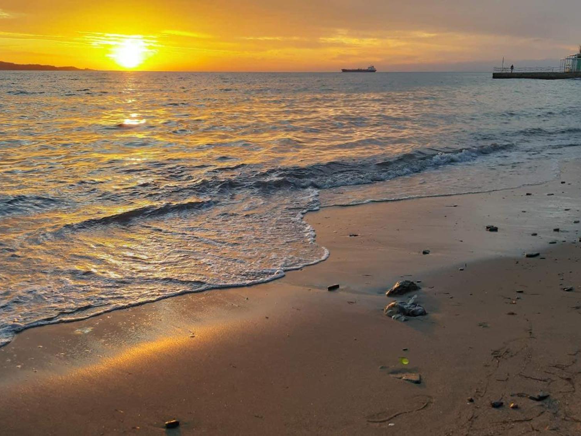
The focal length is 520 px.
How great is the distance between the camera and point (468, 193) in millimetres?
10156

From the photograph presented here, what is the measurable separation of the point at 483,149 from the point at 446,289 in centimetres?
1197

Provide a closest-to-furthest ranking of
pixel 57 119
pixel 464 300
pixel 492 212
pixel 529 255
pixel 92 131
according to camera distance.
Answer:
pixel 464 300 → pixel 529 255 → pixel 492 212 → pixel 92 131 → pixel 57 119

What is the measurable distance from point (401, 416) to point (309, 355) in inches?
38.0

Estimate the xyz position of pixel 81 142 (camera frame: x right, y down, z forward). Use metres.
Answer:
(-6.78, -2.47, 16.69)

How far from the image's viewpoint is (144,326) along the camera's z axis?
446 centimetres

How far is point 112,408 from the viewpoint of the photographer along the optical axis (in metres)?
3.23

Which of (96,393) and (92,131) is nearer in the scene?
(96,393)

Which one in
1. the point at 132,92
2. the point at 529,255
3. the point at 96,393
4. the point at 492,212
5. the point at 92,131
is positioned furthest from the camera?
the point at 132,92

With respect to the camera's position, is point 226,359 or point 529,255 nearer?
point 226,359

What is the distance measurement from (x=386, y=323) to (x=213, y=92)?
53866 millimetres

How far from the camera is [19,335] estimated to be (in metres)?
4.30

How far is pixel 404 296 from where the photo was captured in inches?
201

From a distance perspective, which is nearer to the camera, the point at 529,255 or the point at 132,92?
the point at 529,255

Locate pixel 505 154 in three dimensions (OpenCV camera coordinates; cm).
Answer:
(638, -190, 1578)

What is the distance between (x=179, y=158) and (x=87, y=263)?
793 cm

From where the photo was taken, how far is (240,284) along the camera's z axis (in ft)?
18.1

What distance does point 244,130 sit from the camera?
20378 millimetres

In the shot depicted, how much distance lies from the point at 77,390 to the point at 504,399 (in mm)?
2738

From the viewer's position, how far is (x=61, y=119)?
79.3ft

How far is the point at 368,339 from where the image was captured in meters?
4.15

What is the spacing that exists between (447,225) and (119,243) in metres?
4.68

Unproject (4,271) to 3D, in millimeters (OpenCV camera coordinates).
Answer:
(-3204, 597, 5711)
